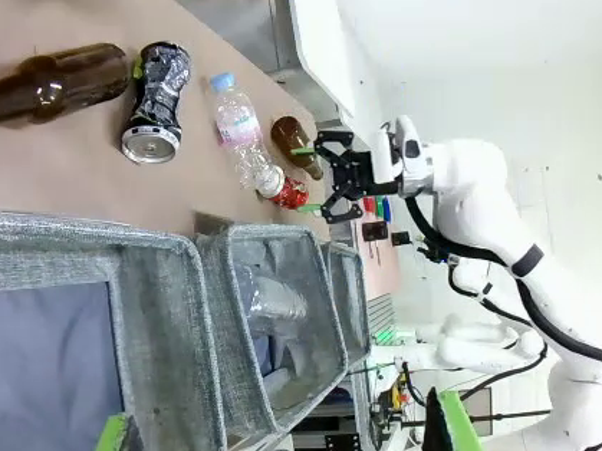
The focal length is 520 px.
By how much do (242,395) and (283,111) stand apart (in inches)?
25.73

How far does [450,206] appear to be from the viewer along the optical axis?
79.7 cm

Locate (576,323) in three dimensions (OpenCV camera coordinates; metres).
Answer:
(0.413, 0.136, 0.692)

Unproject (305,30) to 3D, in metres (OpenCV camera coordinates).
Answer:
(0.017, -0.523, 1.335)

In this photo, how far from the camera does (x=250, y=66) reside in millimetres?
879

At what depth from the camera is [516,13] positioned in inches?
109.52

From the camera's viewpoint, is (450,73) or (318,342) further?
(450,73)

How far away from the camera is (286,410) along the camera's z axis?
586 mm

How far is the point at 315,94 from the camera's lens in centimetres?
151.0

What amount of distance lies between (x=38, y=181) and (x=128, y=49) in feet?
0.712

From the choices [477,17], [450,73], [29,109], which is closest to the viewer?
[29,109]

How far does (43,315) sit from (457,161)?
633 mm

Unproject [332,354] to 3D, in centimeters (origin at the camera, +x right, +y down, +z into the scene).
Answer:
(4.8, 18.8, 74.9)

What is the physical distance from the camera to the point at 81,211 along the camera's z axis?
1.393ft

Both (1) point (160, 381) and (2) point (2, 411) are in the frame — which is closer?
(2) point (2, 411)

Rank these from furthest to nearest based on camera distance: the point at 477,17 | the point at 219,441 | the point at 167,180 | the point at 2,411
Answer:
the point at 477,17
the point at 167,180
the point at 219,441
the point at 2,411

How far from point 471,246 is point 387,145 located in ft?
0.666

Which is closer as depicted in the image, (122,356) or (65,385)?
(65,385)

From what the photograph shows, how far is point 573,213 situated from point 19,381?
11.976 ft

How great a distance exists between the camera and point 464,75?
3569 millimetres

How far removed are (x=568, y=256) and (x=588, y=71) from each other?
4.479ft

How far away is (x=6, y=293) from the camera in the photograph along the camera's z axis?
1.068 ft

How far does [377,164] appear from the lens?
2.509 ft
